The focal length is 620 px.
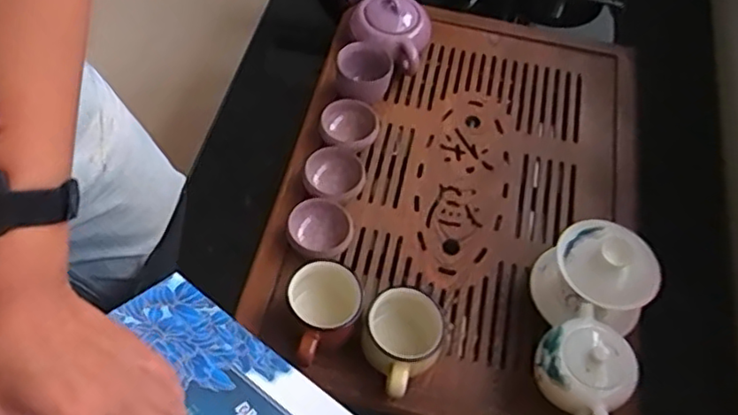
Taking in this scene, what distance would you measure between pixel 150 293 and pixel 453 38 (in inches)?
21.25

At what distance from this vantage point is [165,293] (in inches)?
19.13

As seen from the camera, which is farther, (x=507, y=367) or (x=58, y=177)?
(x=507, y=367)

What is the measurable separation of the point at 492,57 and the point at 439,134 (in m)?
0.15

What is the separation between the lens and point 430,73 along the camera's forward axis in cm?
79.3

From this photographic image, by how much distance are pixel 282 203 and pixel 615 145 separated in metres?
0.41

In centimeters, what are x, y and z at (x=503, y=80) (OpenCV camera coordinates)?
(16.9, -16.1, 81.0)

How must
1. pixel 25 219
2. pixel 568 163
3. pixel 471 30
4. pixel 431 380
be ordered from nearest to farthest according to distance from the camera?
pixel 25 219 < pixel 431 380 < pixel 568 163 < pixel 471 30

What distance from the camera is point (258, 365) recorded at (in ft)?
1.56

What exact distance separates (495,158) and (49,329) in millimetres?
531

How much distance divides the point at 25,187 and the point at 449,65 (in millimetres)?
599

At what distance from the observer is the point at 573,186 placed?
73.3 cm

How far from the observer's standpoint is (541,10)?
99.3cm

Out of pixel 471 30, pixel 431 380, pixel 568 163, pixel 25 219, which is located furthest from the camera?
pixel 471 30

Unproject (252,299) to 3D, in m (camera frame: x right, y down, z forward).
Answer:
(-0.117, 0.093, 0.619)

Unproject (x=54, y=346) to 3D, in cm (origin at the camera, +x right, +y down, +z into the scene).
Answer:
(-17.4, 7.7, 33.0)

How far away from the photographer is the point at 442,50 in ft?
2.69

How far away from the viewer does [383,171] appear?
71.0cm

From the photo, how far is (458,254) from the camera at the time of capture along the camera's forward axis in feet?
2.18

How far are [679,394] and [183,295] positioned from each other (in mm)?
806

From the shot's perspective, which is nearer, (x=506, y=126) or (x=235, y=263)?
(x=235, y=263)

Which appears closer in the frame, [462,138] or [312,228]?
[312,228]

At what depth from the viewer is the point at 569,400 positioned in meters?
0.55
